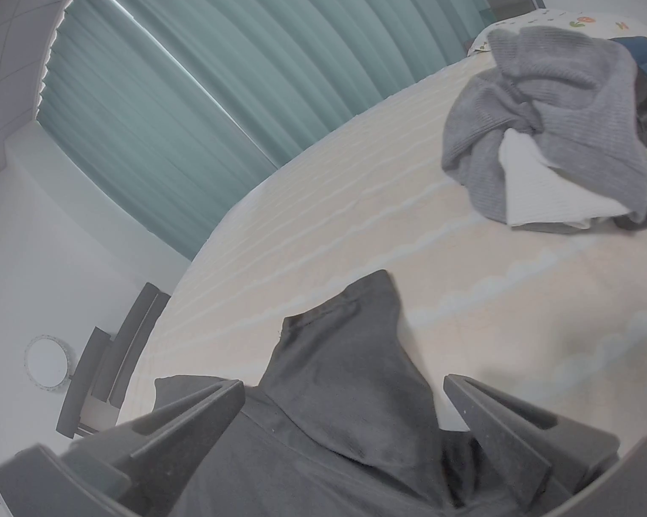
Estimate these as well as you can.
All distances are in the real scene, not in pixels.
Q1. Measure the straight-line distance from pixel [320, 467] to pixel [533, 193].
A1. roughly 256 millimeters

Q2. Measure the straight-line distance from pixel [350, 270] to pixel [333, 387].
A2. roughly 127 millimeters

Q3. Measure the straight-line distance from pixel [507, 152] to pixel [175, 330].
A3. roughly 798 millimeters

Q4. In this picture, how far from the camera is pixel [333, 387]?
A4. roughly 157 millimeters

Q5. Looking at this photo, is pixel [507, 152] farther from the camera than pixel [533, 193]?
A5. yes

Q6. Pixel [350, 270] — depth?
A6. roughly 246 millimeters

